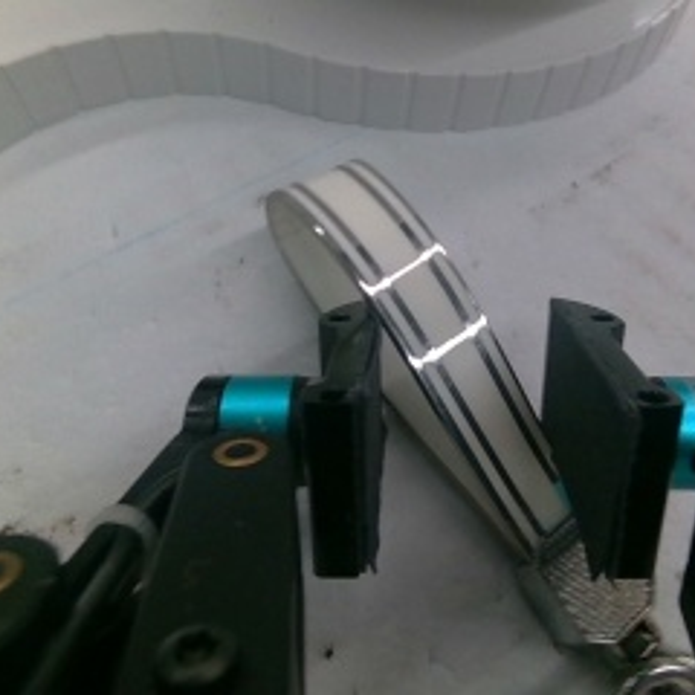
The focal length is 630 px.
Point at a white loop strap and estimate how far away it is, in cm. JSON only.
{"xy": [363, 253], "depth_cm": 9.5}
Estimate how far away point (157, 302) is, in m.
0.12
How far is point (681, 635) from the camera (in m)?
0.09
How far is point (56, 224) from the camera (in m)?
0.12
